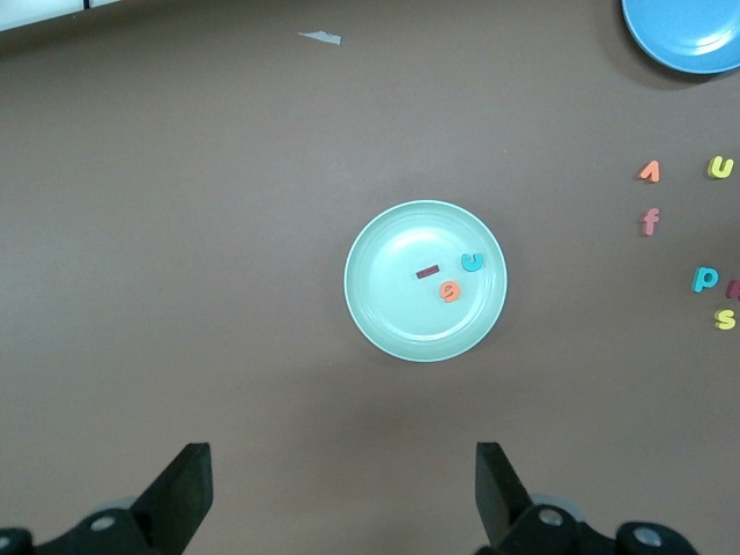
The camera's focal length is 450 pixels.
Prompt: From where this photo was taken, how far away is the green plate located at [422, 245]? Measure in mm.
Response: 559 mm

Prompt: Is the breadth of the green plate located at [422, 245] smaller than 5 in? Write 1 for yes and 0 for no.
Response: 0

